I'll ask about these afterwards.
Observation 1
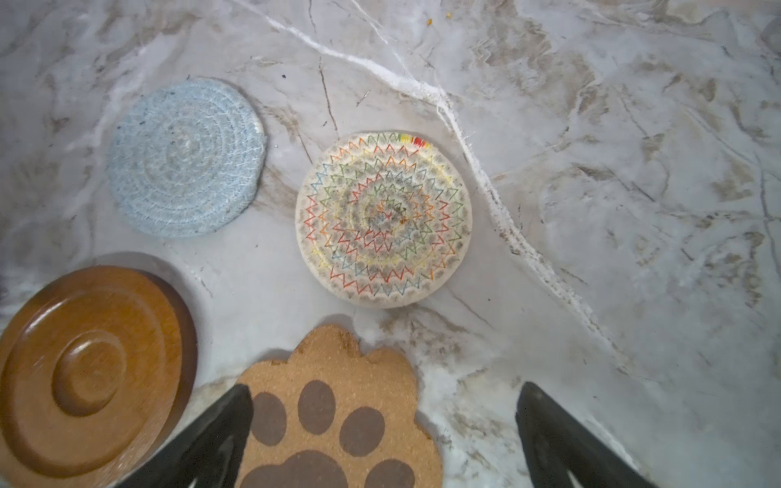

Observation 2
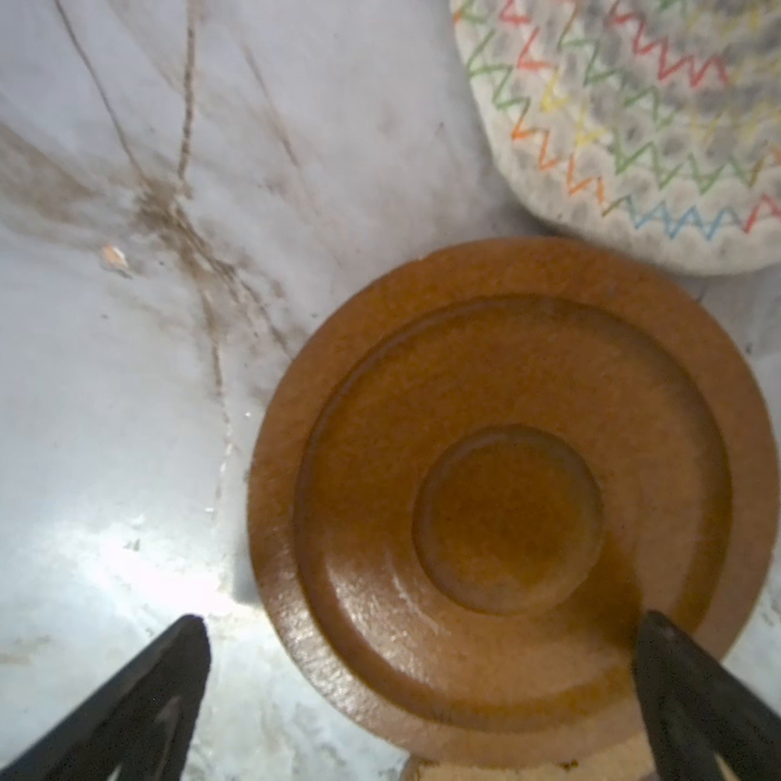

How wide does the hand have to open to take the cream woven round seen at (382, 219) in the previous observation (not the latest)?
Looks like 106 millimetres.
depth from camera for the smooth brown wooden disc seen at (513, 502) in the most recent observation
It's roughly 95 millimetres from the lens.
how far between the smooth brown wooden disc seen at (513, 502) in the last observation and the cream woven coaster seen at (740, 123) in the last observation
Approximately 82 millimetres.
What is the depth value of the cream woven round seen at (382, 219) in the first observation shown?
Roughly 169 millimetres from the viewpoint.
